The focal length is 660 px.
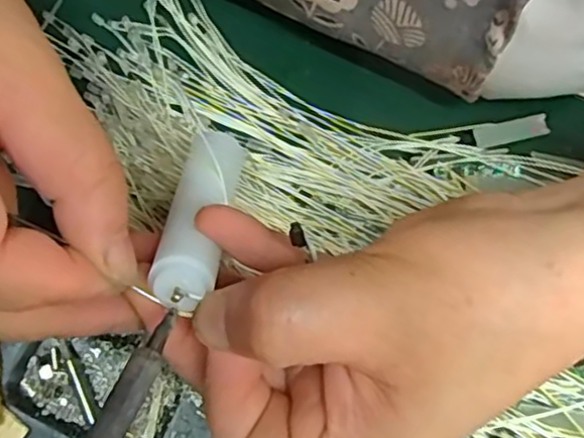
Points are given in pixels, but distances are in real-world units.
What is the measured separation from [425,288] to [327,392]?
36 millimetres

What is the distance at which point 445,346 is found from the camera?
0.501 ft

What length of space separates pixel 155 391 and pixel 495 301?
0.135 metres

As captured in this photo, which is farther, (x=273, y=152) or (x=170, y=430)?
(x=273, y=152)

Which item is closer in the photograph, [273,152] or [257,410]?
[257,410]

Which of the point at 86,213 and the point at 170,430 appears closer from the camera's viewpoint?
the point at 86,213

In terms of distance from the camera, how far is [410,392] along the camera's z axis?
0.511 ft

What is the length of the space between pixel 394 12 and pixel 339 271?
12.0 centimetres

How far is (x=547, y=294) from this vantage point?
15.6 cm

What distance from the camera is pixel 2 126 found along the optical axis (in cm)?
14.4

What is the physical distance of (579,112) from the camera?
28.2cm

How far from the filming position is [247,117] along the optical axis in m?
0.272

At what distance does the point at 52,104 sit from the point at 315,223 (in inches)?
4.98

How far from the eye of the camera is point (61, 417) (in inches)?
9.26

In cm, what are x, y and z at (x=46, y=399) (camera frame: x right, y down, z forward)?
(-9.2, 6.7, 23.6)

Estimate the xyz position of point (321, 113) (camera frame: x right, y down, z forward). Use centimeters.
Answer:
(1.1, -4.3, 27.7)

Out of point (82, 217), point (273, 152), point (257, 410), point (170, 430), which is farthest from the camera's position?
point (273, 152)

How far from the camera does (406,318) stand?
152 millimetres

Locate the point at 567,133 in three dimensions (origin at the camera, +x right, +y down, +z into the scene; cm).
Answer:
(10.8, -3.3, 28.0)

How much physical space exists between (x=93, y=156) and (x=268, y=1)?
137 mm

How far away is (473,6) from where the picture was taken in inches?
8.70

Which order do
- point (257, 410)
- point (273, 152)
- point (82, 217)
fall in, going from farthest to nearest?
point (273, 152) > point (257, 410) > point (82, 217)

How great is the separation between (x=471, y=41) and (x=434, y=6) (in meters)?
0.017
